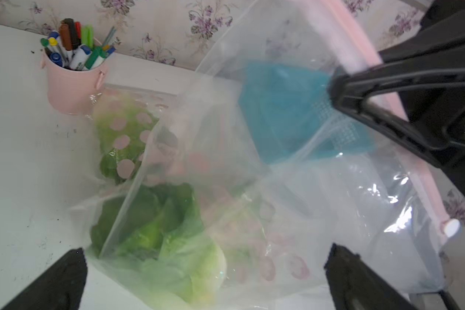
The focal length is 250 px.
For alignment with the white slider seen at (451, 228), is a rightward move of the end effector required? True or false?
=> True
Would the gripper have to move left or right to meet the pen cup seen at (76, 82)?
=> left
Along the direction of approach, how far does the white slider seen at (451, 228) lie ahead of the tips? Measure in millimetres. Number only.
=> 53
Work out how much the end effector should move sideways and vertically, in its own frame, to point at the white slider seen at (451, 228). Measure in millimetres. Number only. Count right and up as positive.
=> [160, -45]
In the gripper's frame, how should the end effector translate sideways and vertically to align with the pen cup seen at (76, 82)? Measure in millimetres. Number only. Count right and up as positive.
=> [-210, -41]
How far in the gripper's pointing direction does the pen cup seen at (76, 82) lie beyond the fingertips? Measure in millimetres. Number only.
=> 318
